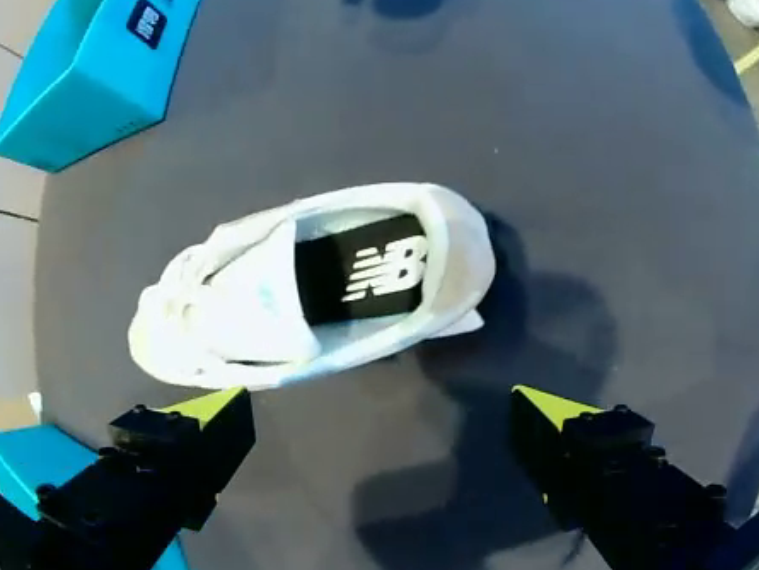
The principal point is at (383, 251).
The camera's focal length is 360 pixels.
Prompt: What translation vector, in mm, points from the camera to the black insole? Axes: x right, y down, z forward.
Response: (-8, 6, 219)

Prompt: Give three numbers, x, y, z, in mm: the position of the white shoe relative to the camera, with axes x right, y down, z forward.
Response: (-40, 19, 227)

